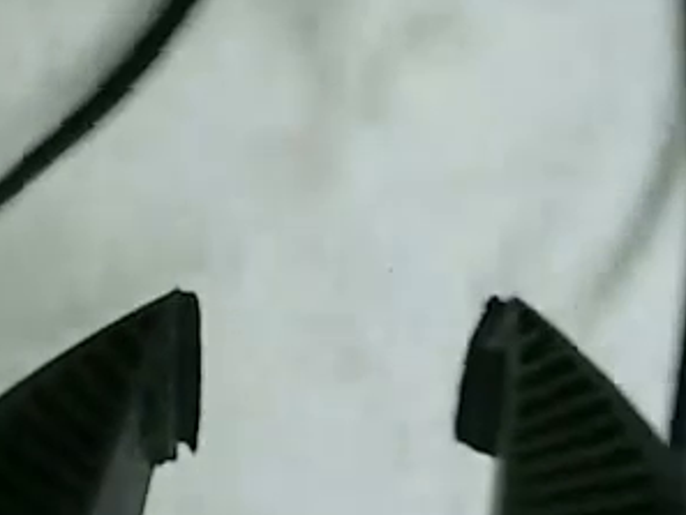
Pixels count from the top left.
(1) Compute the depth of pixel <10, 481> in camera coordinates. Use inches.
Solution: 4 in
(2) Looking at this photo, is pixel <670, 386> or pixel <604, 91> farther from where the picture was taken?
Solution: Pixel <670, 386>
(3) Of pixel <109, 12> and pixel <215, 333>, which has the smaller depth?
Solution: Pixel <109, 12>
